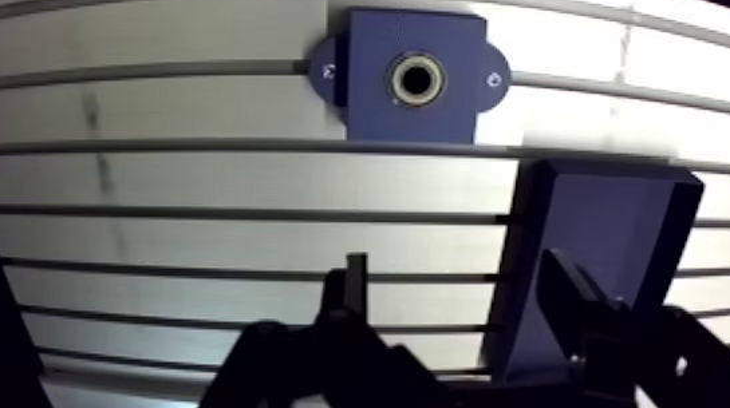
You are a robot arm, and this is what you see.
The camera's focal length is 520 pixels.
Q: I'd like the distance from the camera to the surface at (395, 213). (Unit: centimeters) A rough figure will do. Digits only.
A: 35
Q: Order the surface at (359, 54) and the surface at (374, 187) by distance to the camera: which is closest?
A: surface at (359, 54)
Q: what is distance of the blue housing at pixel (414, 76) to the camera
(Unit: centimeters) A rough figure will do. Digits only.
A: 28
Q: How far does the camera sit from the surface at (149, 323)? (Unit: centimeters) A rough figure will do. Digits only.
A: 39
Q: For this image, determine the depth of the surface at (435, 217). (Unit: centimeters) A rough figure will do. Digits only.
A: 35
